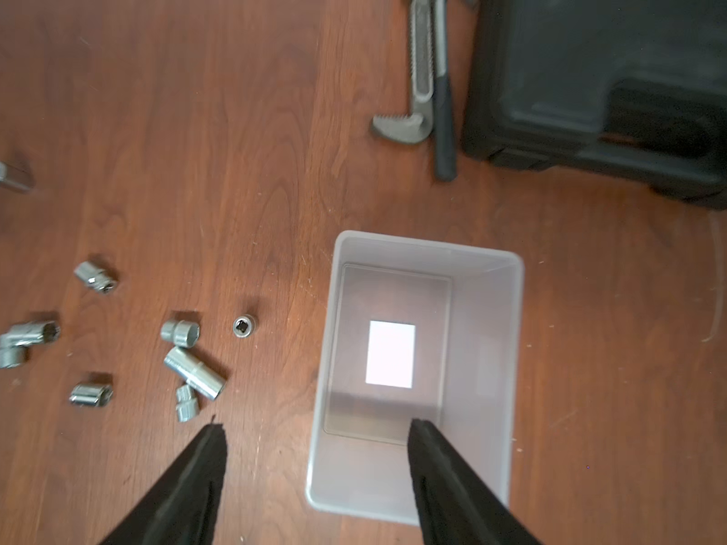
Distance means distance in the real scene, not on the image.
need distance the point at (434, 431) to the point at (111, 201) About 30.2 cm.
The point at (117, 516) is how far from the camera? About 21.8 cm.
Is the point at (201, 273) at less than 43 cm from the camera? Yep.
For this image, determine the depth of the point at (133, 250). About 23.9 cm.
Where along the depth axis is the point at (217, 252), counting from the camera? About 24.6 cm.
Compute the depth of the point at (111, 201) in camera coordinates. About 24.1 cm.
